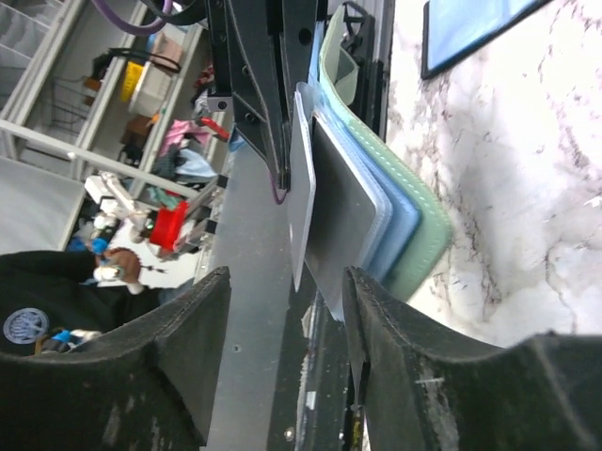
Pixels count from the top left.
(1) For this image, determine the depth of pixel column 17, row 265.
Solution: about 1056mm
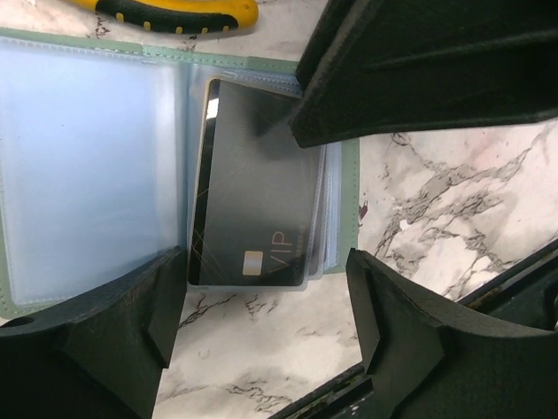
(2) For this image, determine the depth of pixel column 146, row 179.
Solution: about 147mm
